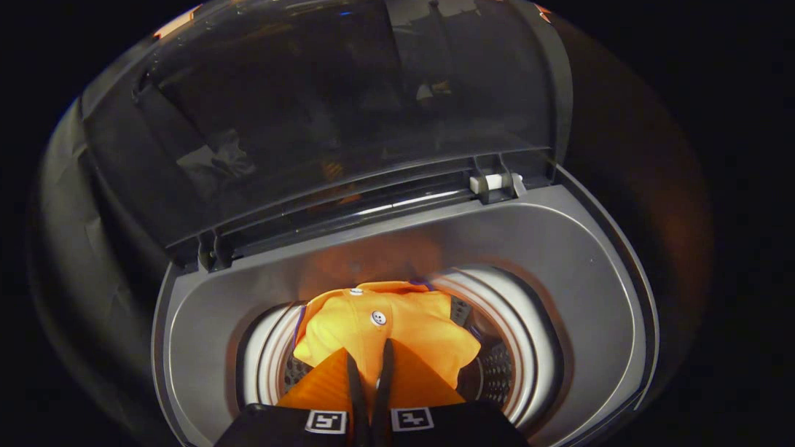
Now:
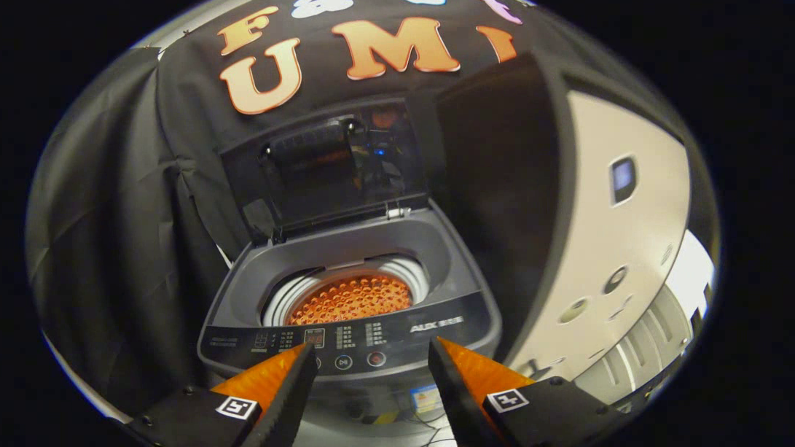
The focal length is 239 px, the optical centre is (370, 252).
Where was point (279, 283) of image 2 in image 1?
[247, 331]
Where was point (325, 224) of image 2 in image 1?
[318, 209]
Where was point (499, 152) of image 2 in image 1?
out of view
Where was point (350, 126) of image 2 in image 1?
out of view
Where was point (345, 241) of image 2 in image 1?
[376, 254]
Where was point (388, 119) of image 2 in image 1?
out of view
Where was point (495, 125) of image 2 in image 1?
out of view
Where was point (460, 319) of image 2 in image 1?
out of view
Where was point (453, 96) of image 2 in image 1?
out of view
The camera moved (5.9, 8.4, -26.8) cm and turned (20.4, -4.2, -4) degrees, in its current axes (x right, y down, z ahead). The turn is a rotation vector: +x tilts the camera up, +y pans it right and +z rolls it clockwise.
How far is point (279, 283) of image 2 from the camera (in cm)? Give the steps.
In image 1: (247, 331)
Lens distortion: too large to triangulate
Estimated depth: about 44.6 cm
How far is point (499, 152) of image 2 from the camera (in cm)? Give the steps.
In image 1: out of view, so can't triangulate
Estimated depth: about 21.0 cm
